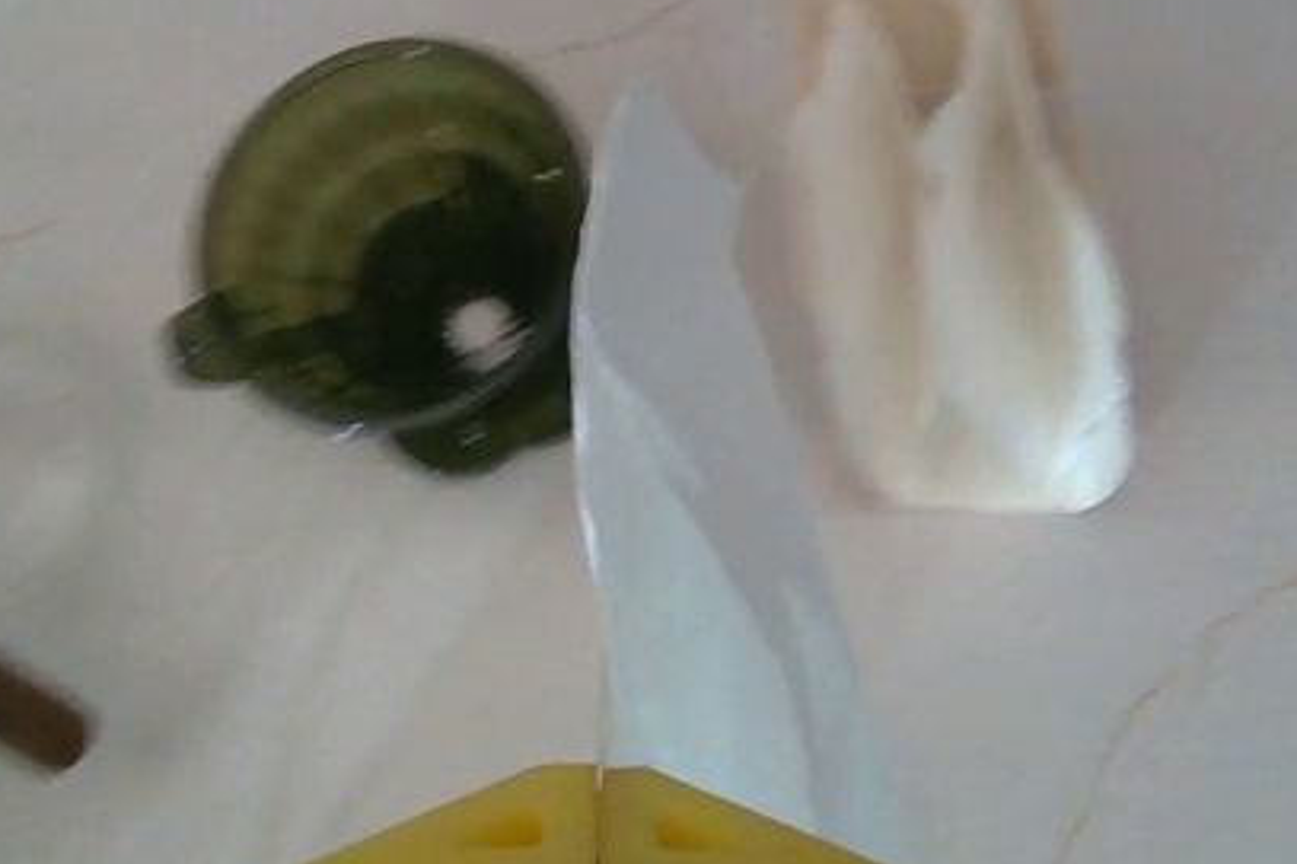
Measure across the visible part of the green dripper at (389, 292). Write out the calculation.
Physical size ≈ 10.4 cm
Edge pixels: (348, 430), (464, 46)
Size in pixels = sqrt((464 - 348)^2 + (430 - 46)^2) = 401 px
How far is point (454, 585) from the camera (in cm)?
37.1
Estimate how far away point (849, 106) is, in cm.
26.7
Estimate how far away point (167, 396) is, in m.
0.408
